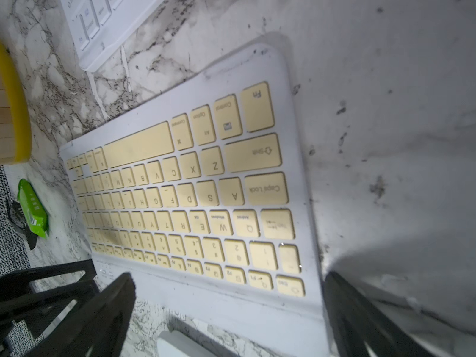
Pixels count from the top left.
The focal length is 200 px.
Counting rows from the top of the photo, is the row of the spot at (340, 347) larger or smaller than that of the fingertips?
Larger.
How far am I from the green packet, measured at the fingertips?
13.7 inches.
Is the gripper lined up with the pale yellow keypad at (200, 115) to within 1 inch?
Nope.
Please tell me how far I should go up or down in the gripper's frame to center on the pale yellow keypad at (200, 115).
2.6 inches up.
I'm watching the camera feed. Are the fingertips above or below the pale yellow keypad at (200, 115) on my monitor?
Below.
